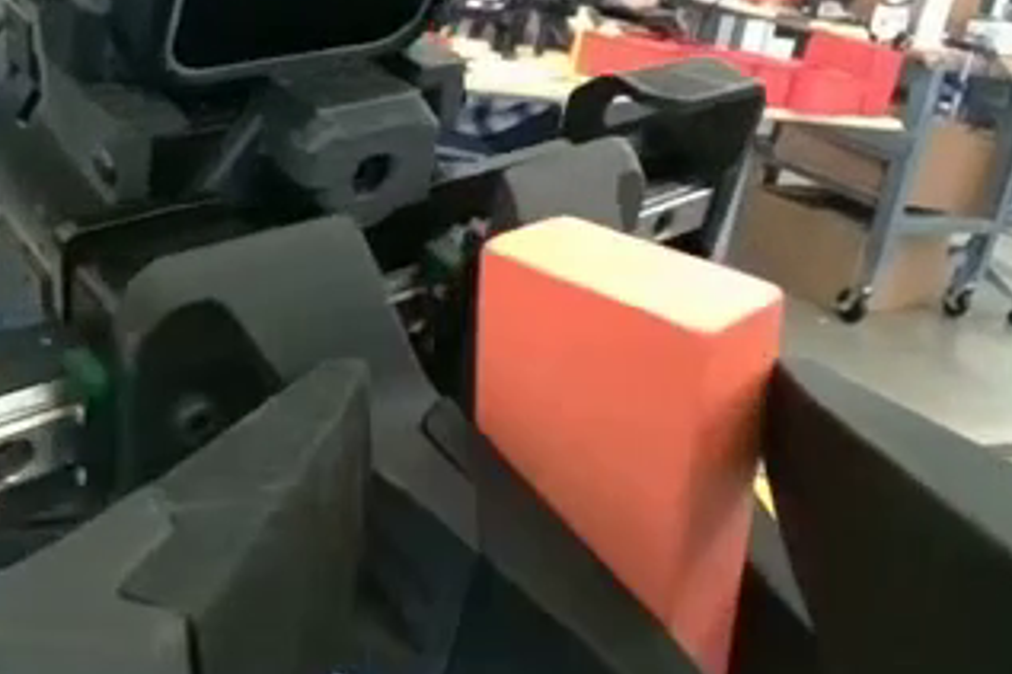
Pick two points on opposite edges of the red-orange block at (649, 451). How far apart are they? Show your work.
True size: about 2.9 cm
Edges: (480, 424), (754, 468)
Size in the image = sqrt((754 - 480)^2 + (468 - 424)^2) = 278 px
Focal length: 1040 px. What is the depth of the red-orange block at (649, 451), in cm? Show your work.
Distance = focal length * true size / size in the image = 1040 * 2.9 / 278 = 10.8 cm
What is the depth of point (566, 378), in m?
0.106
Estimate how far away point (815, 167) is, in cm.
362.6
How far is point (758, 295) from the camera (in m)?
0.102
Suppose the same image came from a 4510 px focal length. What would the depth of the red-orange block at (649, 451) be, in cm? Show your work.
Distance = focal length * true size / size in the image = 4510 * 2.9 / 278 = 47.0 cm
